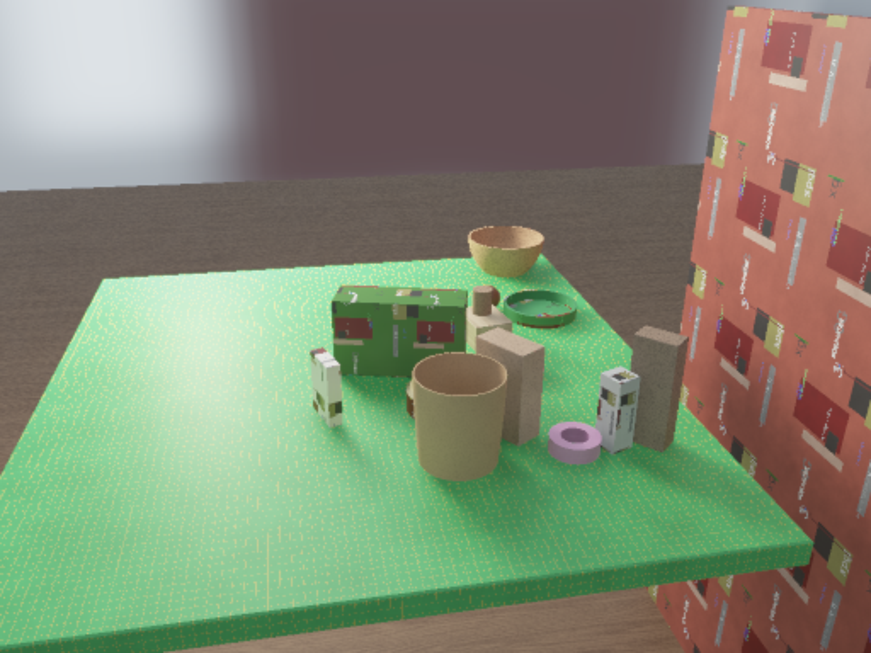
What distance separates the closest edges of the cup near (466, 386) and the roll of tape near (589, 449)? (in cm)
about 5.6 centimetres
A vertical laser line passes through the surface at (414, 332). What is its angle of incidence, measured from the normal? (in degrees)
about 90°
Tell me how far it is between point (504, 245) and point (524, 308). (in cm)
about 23.9 centimetres
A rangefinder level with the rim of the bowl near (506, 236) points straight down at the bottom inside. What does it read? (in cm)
about 5.8 centimetres
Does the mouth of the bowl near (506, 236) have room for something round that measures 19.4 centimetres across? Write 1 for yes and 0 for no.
0
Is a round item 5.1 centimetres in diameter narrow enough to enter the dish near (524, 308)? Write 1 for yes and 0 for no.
1
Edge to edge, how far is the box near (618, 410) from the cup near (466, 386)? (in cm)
about 10.8 centimetres
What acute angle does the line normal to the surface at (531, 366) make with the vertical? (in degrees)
about 90°
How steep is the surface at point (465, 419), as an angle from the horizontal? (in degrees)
about 88°
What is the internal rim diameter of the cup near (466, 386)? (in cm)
about 9.6 centimetres
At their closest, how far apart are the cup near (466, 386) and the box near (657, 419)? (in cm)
about 14.3 centimetres
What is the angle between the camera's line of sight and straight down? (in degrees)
about 66°
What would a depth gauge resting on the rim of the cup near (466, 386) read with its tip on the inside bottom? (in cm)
about 9.7 centimetres
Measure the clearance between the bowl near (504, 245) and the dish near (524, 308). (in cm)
about 8.5 centimetres
